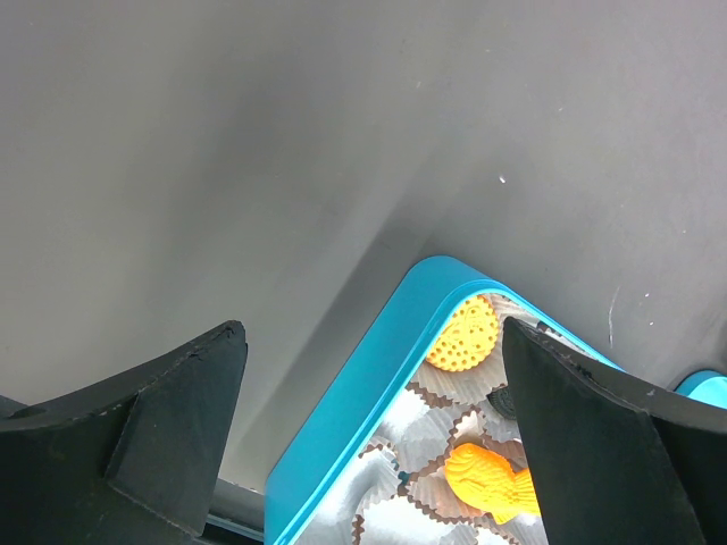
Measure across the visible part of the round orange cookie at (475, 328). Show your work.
Physical span ≈ 4.4 cm
Opposite edges: (447, 370), (492, 304)
Span in pixels = sqrt((492 - 447)^2 + (370 - 304)^2) = 80 px
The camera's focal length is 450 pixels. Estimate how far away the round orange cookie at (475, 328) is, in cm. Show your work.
Depth = focal length * physical span / span in pixels = 450 * 4.4 / 80 = 24.8 cm
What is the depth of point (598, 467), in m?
0.09
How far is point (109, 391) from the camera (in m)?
0.09
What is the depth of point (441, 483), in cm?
26.1
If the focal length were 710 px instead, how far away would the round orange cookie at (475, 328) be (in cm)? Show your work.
Depth = focal length * physical span / span in pixels = 710 * 4.4 / 80 = 39.1 cm
